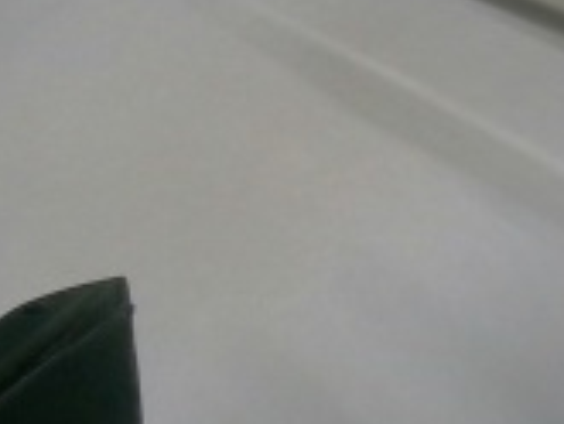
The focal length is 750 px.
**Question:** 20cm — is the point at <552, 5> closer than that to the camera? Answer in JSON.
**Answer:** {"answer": false}

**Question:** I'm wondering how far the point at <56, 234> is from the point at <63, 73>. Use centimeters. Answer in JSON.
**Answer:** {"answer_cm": 8}

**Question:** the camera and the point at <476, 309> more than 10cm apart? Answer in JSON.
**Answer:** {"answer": true}

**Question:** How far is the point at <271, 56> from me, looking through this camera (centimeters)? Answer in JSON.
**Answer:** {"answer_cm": 26}

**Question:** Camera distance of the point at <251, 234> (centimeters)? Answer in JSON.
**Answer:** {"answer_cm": 20}

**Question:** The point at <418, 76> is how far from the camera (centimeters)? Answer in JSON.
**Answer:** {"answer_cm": 23}

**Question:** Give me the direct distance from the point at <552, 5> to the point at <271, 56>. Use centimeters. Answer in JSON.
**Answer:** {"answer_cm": 10}

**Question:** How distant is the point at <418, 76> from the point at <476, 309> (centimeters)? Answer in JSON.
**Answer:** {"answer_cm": 9}

